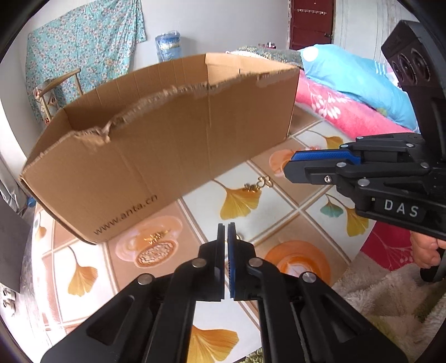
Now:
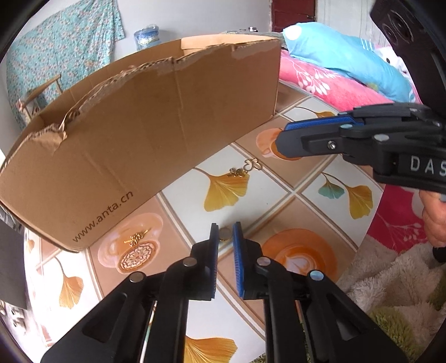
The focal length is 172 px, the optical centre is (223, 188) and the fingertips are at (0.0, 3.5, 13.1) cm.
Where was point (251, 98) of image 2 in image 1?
[269, 122]
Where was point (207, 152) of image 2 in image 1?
[226, 167]
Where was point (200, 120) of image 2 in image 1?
[224, 138]
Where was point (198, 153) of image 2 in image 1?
[218, 167]
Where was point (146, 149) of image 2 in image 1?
[175, 160]
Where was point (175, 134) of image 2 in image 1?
[201, 148]
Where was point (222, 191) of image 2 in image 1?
[236, 203]
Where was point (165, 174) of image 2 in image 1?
[187, 183]
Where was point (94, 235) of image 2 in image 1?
[114, 231]
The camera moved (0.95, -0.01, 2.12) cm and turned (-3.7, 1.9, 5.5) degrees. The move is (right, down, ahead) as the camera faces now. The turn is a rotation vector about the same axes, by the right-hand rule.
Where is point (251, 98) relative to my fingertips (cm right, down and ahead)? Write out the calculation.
Match in image 1: (269, 122)
Lens distortion: too large to triangulate
Estimated depth ≈ 16.2 cm
Right of the camera ≈ 3.0 cm
Down from the camera ≈ -9.5 cm
From the fingertips = (right, down, depth) − fingertips = (3.0, -9.5, 16.2) − (0.0, 3.5, 13.1) = (3.0, -13.0, 3.1) cm
Between the fingers? no
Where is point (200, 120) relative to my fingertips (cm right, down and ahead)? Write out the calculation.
Match in image 1: (224, 138)
Lens distortion: too large to triangulate
Estimated depth ≈ 13.6 cm
Right of the camera ≈ -1.9 cm
Down from the camera ≈ -5.7 cm
From the fingertips = (right, down, depth) − fingertips = (-1.9, -5.7, 13.6) − (0.0, 3.5, 13.1) = (-1.9, -9.2, 0.5) cm
Between the fingers? no
